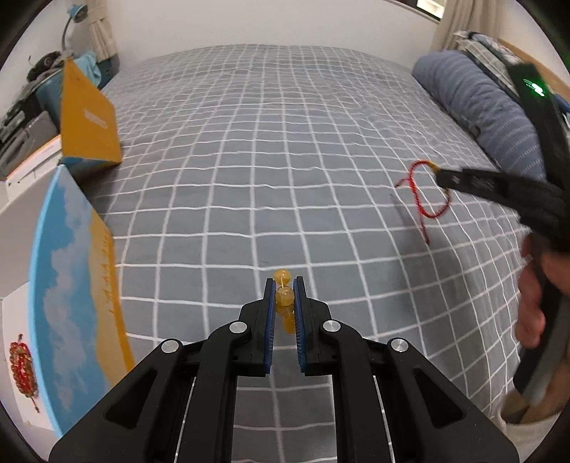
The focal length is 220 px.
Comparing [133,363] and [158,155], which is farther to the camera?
[158,155]

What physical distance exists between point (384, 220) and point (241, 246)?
167 mm

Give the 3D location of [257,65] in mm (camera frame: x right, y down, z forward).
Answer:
(-92, -607, 616)

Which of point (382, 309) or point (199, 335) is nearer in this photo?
point (199, 335)

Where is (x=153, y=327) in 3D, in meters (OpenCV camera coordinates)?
(-0.117, 0.085, 0.159)

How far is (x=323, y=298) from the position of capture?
0.189 meters

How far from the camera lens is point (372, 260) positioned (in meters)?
0.211

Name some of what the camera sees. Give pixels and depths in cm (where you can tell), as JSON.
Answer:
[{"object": "grey checked bedspread", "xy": [271, 171], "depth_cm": 28.4}, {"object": "open box lid", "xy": [71, 281]}, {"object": "yellow box", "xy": [89, 118]}, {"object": "red bead bracelet", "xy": [23, 367]}]

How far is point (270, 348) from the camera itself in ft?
0.246

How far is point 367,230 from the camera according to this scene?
232 millimetres

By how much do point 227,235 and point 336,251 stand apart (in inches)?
4.43

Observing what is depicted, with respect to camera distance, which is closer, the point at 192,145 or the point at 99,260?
the point at 99,260

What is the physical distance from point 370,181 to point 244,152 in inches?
7.41

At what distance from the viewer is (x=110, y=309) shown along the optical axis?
14.5 centimetres

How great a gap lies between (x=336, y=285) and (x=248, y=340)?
13.6 cm

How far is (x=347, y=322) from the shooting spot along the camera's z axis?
0.177 meters

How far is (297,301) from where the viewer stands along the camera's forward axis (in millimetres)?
99

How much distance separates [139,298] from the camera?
6.77 inches
